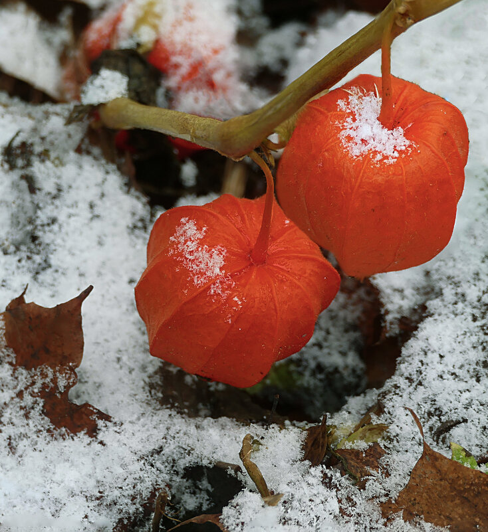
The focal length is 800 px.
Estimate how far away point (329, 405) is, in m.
0.24
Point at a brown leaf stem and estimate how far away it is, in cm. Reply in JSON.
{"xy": [256, 473], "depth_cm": 20.0}
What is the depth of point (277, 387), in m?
0.25
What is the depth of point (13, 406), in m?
0.22
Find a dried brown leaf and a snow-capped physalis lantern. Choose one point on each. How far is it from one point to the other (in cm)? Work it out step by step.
Dried brown leaf: pixel (203, 521), depth ≈ 19.6 cm
Snow-capped physalis lantern: pixel (231, 289), depth ≈ 20.7 cm
Gap in the image plane ≈ 5.7 cm
Depth gap = 20.7 - 19.6 = 1.1 cm
Straight-line distance = √(gap in the image plane² + depth gap²) = √(5.7² + 1.1²) = 5.8 cm
